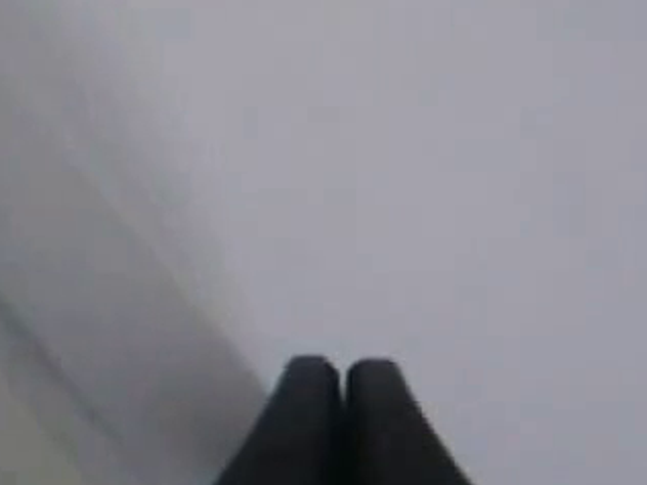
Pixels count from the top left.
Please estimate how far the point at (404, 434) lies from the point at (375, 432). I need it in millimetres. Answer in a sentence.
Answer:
distance from the point at (404, 434) to the point at (375, 432) is roughly 3 millimetres
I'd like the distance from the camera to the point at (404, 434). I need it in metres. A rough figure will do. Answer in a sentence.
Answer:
In camera coordinates, the point at (404, 434) has a depth of 0.10 metres.
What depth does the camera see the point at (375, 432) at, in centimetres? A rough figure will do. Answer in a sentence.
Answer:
Relative to the camera, the point at (375, 432) sits at a depth of 10 centimetres.
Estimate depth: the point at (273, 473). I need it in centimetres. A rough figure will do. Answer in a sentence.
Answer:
The range from the camera to the point at (273, 473) is 9 centimetres.
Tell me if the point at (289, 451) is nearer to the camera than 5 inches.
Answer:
Yes.
